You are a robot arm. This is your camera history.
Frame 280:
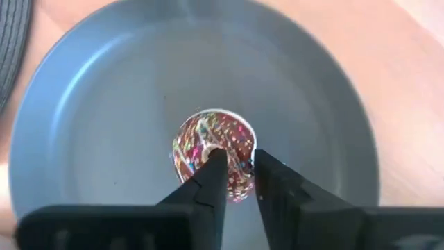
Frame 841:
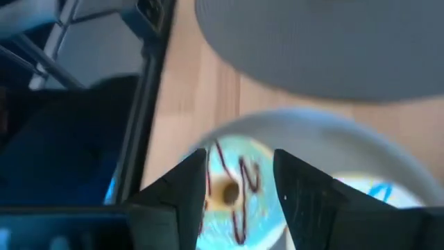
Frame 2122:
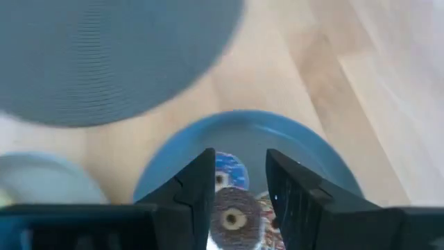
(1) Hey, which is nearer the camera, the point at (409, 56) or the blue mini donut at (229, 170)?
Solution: The blue mini donut at (229, 170)
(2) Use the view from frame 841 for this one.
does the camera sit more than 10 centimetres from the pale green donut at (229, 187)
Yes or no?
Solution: Yes
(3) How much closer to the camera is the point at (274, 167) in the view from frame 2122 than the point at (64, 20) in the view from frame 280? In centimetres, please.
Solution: 5.2 centimetres
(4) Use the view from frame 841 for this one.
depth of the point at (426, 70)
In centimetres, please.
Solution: 17.6 centimetres
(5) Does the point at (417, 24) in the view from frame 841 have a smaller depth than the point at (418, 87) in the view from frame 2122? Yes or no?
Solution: Yes
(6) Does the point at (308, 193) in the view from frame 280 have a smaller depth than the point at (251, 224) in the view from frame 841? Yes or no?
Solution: Yes
